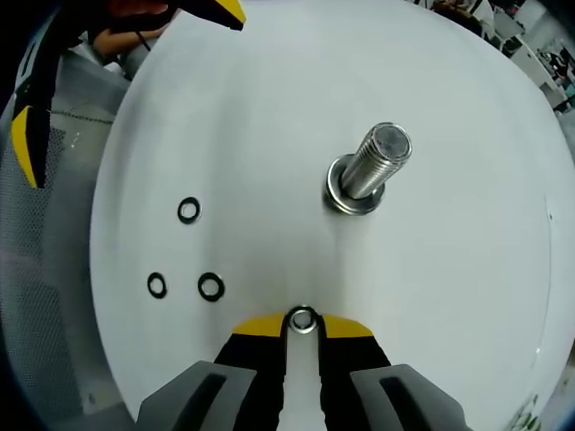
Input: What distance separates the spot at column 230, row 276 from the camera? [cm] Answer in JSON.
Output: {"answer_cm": 12.5}
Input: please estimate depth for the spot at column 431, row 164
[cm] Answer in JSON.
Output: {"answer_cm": 13.6}
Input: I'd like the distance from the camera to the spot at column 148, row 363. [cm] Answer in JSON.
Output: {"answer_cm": 11.3}
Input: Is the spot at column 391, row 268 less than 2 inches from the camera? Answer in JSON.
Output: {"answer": false}
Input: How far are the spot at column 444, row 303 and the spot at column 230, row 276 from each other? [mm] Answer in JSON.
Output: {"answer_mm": 156}
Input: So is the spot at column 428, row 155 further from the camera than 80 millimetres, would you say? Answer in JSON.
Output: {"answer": true}
